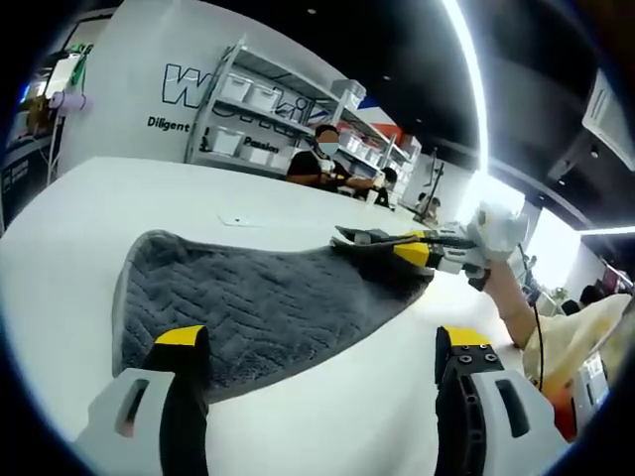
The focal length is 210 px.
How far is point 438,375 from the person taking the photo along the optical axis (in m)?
0.076

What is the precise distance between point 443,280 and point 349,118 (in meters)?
3.195

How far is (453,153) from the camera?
4.756 metres

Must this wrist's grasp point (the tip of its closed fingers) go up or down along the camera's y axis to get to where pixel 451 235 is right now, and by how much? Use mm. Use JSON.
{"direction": "up", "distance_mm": 54}

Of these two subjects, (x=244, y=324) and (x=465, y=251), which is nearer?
(x=244, y=324)

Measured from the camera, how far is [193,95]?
161.8cm

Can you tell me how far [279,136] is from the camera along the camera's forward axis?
2670 mm

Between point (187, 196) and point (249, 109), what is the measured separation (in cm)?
176.9

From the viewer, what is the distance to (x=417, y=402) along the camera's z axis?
0.132 meters

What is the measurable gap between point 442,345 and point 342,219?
62.0 cm

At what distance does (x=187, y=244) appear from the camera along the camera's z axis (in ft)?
0.588

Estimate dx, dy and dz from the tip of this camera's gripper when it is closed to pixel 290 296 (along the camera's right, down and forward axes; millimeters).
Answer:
(-30, 9, 86)

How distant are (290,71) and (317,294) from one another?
2396 millimetres

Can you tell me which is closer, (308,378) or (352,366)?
(308,378)

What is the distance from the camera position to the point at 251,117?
2256 millimetres

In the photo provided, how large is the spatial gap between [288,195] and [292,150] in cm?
187.5

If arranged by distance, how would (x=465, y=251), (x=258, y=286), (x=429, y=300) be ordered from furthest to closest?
(x=429, y=300), (x=465, y=251), (x=258, y=286)

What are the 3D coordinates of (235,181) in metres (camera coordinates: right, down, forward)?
(-0.303, -0.199, 0.684)

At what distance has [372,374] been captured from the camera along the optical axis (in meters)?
0.158

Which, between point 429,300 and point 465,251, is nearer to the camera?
point 465,251

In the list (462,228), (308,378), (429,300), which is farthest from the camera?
(429,300)

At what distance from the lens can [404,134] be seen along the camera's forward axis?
4891mm

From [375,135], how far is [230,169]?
8.534ft

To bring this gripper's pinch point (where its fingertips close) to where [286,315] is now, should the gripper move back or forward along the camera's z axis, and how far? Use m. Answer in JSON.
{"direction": "forward", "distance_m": 0.059}

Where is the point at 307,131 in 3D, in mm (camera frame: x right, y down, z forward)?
(-163, -1226, 2197)

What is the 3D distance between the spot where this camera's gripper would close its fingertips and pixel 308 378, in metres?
0.060

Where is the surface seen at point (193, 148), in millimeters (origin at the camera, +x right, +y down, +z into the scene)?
(-1142, -807, 1512)
